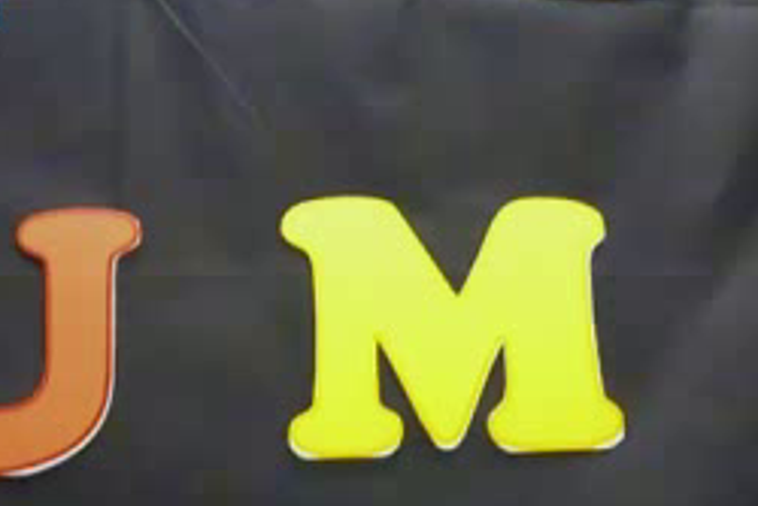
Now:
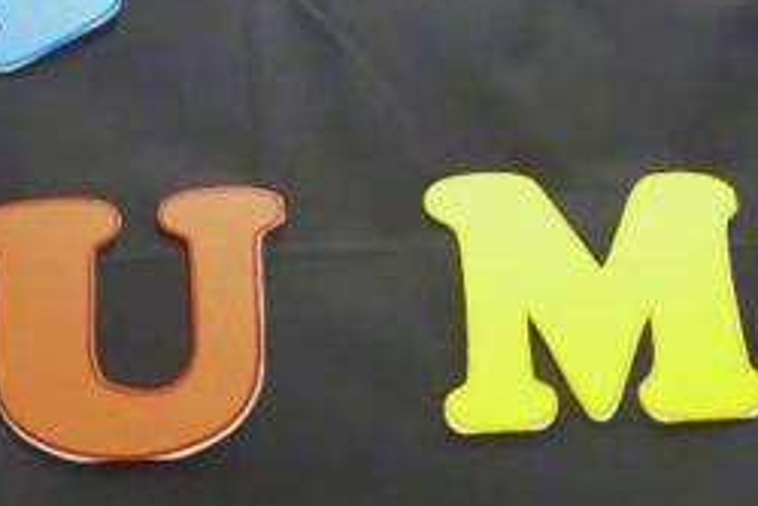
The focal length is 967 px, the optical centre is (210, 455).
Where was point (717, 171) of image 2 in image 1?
[588, 197]
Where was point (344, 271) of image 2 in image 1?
[197, 294]
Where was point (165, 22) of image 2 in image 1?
[38, 39]
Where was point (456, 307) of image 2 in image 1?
[306, 332]
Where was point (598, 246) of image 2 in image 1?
[456, 273]
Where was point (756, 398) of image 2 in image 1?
[609, 430]
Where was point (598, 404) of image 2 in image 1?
[445, 432]
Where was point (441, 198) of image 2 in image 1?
[298, 222]
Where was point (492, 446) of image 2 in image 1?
[335, 472]
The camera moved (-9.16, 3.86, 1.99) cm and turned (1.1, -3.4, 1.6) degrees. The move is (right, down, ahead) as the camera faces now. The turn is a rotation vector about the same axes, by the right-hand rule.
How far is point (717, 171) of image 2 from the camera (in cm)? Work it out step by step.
Match in image 1: (588, 197)
Lens distortion: too large to triangulate
Estimated depth ≈ 84.5 cm
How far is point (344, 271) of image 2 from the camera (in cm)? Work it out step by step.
Match in image 1: (197, 294)
Lens distortion: too large to triangulate
Estimated depth ≈ 87.8 cm
